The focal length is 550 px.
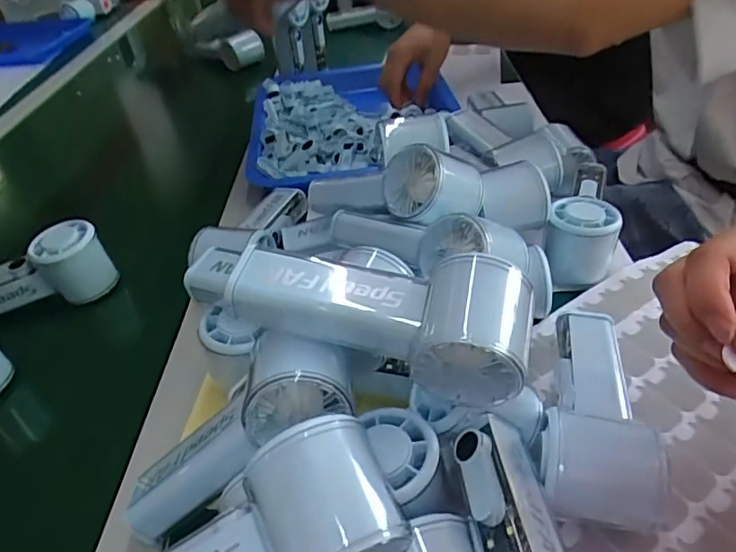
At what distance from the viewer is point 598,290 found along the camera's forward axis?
440 mm

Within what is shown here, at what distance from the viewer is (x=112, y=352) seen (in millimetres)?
543

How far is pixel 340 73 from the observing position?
2.710 ft

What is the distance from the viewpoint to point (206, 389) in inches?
15.72

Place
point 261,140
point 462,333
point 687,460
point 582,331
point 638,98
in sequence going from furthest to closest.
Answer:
point 638,98 > point 261,140 > point 582,331 > point 687,460 > point 462,333

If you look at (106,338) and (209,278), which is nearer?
(209,278)

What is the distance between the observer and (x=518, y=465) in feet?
0.913

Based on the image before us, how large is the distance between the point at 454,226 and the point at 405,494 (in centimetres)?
17.3

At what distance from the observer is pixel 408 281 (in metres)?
0.283

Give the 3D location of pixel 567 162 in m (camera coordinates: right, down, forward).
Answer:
(0.194, -0.110, 0.528)

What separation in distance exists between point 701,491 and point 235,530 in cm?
25.6

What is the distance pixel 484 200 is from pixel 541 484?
21.3 centimetres

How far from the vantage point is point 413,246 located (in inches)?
14.90

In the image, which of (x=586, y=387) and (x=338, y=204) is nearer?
(x=586, y=387)

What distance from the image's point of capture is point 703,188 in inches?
26.88

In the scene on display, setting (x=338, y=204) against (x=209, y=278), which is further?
(x=338, y=204)

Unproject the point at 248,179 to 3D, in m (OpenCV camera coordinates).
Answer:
(-0.130, -0.105, 0.599)

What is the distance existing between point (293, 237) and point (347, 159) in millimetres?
151

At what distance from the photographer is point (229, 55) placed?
1048mm

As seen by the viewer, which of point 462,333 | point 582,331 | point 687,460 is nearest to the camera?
point 462,333

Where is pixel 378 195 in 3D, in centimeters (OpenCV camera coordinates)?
(0.9, -6.3, 42.8)

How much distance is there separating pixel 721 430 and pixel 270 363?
279mm

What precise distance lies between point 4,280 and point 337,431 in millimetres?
404
